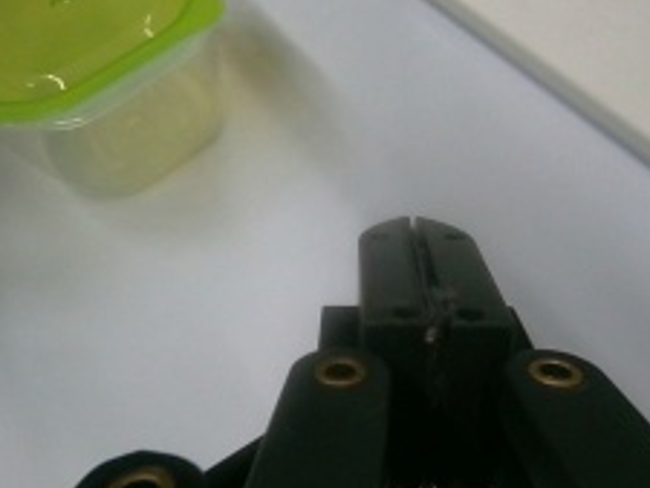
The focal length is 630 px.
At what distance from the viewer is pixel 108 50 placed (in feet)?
0.631

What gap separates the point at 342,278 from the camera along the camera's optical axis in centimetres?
20.0

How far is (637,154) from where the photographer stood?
20.2 centimetres

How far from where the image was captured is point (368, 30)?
25.9cm

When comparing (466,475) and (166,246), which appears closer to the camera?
(466,475)

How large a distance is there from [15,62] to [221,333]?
0.105 metres

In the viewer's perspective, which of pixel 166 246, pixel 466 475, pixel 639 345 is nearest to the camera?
pixel 466 475

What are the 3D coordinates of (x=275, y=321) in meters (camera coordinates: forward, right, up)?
(0.195, -0.015, -0.024)

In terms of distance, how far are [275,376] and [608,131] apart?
136mm

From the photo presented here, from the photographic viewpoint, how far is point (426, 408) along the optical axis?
0.250 feet

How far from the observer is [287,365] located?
0.187 m

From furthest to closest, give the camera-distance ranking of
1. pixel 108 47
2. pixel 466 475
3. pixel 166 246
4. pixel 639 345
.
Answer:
pixel 166 246 → pixel 108 47 → pixel 639 345 → pixel 466 475

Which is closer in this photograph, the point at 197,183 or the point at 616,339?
the point at 616,339

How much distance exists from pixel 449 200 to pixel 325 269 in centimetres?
4.8

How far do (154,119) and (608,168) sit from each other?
15.5 cm

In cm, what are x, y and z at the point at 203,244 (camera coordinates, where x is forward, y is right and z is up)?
(21.6, -4.1, 0.0)

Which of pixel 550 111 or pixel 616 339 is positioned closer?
pixel 616 339

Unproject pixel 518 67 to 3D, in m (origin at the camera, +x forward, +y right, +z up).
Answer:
(0.233, 0.073, 0.066)

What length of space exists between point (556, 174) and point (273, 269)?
9.9 centimetres

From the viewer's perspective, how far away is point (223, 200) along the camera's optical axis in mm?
224

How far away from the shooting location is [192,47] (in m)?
0.187

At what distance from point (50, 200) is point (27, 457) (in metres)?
0.096

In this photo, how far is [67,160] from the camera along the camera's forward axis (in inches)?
9.28
